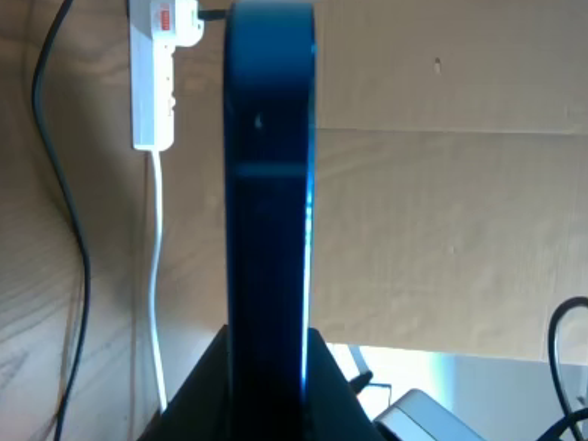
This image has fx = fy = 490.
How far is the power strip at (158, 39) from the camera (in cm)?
46.2
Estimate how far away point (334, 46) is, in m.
0.87
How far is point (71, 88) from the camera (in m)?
0.37
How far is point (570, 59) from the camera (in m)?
0.81
